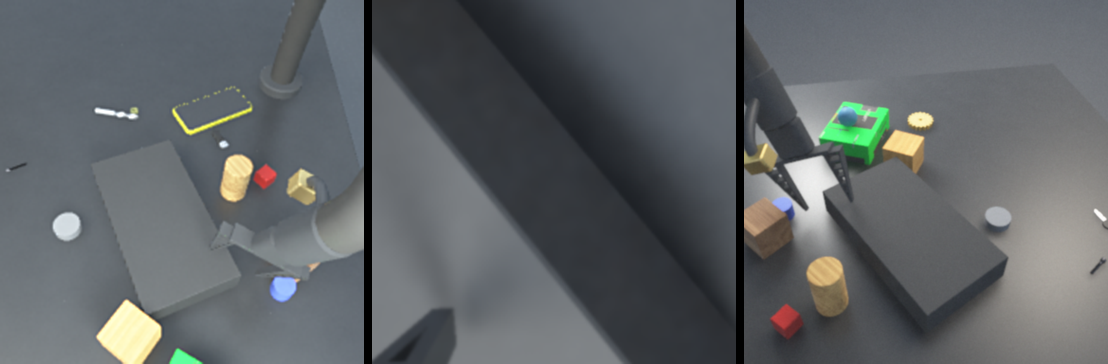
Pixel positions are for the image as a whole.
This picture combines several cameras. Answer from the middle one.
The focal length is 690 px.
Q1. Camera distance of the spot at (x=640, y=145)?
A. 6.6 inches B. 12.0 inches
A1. A

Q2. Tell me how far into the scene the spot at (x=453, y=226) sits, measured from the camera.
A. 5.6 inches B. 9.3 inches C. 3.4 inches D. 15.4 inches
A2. A

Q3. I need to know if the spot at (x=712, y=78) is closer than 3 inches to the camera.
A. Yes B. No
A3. B

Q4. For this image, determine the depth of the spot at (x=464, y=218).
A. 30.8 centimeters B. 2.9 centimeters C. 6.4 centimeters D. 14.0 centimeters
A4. D

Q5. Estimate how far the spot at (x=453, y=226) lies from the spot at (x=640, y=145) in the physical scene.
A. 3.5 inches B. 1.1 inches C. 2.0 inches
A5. C

